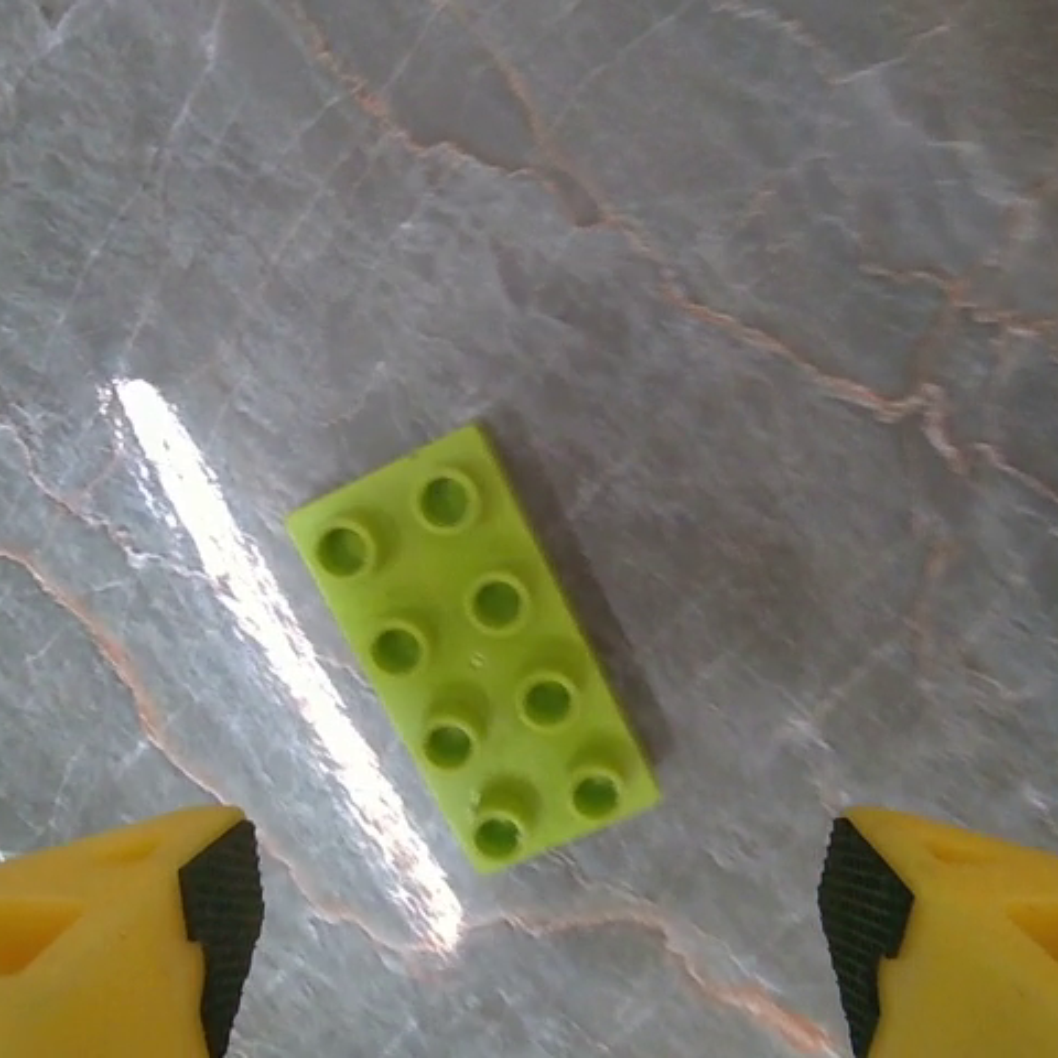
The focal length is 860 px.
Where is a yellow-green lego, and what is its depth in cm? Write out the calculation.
Pixel: (430, 571)
Opposite edges: (381, 471), (565, 840)
Size in the image = sqrt((565 - 381)^2 + (840 - 471)^2) = 412 px
Actual size ≈ 6.2 cm
Depth = focal length * actual size / size in the image = 860 * 6.2 / 412 = 12.9 cm
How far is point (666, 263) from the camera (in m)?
0.124
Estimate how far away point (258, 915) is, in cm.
9.5
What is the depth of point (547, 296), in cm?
12.5
